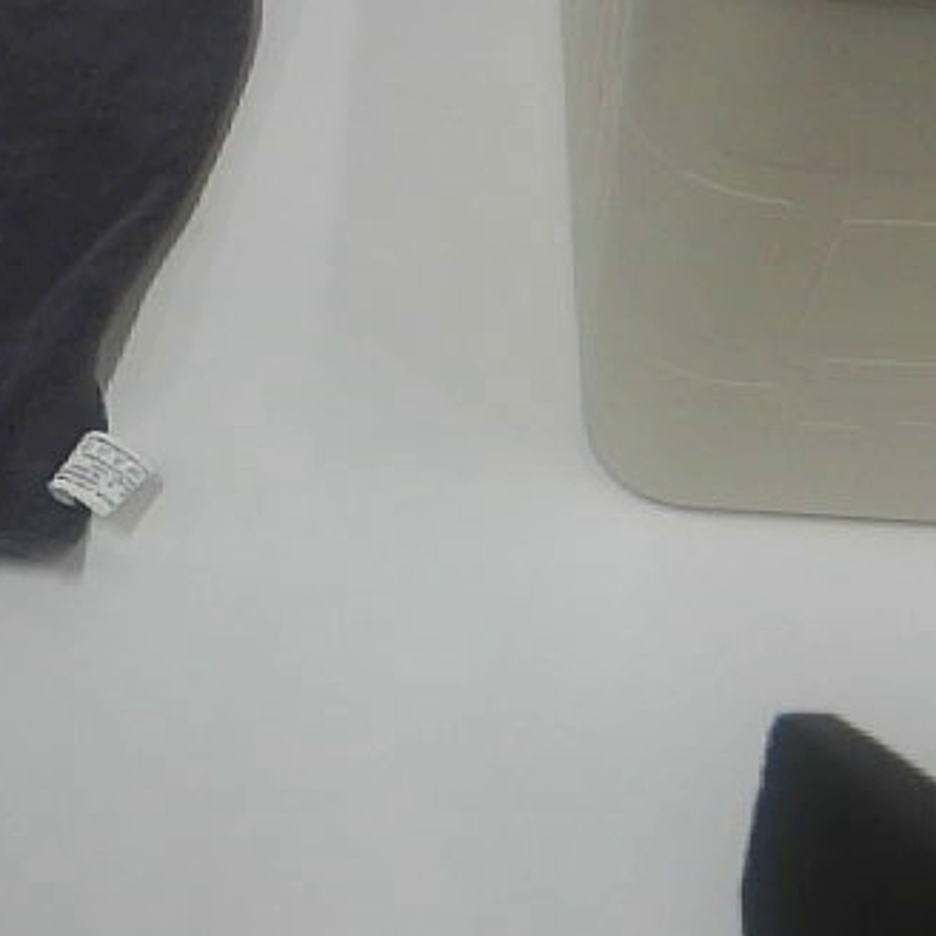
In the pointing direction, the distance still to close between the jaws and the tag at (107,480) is 30 cm.
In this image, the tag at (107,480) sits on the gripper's left.
